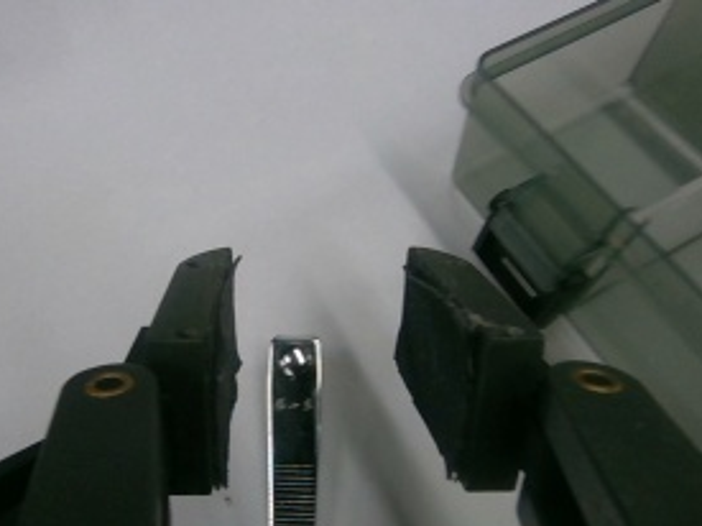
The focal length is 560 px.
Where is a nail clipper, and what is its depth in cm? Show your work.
Location: (292, 465)
Endpoints: (269, 471), (315, 471)
Size in the image = 315 - 269 = 46 px
Real size ≈ 1.0 cm
Depth = focal length * real size / size in the image = 560 * 1.0 / 46 = 12.2 cm
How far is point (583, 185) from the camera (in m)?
0.11
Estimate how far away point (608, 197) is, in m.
0.10
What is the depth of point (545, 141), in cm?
11.1
